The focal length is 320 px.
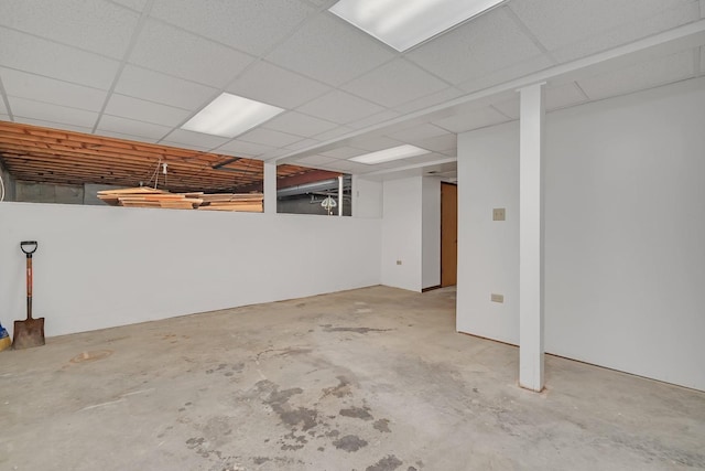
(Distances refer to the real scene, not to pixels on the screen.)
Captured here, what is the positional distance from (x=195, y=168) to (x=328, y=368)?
4.38m

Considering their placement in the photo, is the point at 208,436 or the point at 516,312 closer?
the point at 208,436

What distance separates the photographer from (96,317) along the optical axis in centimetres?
404

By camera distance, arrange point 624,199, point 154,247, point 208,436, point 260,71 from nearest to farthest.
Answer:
1. point 208,436
2. point 260,71
3. point 624,199
4. point 154,247

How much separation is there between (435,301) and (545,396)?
3.29m

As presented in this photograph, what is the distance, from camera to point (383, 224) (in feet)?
24.3

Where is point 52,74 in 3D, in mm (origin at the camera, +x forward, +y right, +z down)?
(2461, -2338, -1253)

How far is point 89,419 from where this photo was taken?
2.13 metres

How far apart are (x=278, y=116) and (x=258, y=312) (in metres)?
2.97

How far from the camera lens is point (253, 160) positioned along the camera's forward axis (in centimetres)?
543

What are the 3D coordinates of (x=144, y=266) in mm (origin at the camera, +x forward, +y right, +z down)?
(4410, -2898, 431)

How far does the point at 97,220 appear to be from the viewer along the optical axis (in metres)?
4.07

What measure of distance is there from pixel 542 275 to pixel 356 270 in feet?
15.2

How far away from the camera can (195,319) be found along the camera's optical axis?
4.54 metres

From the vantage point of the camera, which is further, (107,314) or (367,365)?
(107,314)

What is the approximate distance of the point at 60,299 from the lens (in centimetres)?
382

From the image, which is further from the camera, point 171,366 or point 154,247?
point 154,247

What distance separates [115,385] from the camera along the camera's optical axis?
260 centimetres

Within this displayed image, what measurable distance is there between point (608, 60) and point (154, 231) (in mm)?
5276

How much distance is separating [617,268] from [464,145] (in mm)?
2029

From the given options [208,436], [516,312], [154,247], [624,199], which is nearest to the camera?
[208,436]

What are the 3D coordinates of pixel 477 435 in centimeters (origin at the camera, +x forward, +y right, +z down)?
(199, 79, 126)

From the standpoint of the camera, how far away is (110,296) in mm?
4141
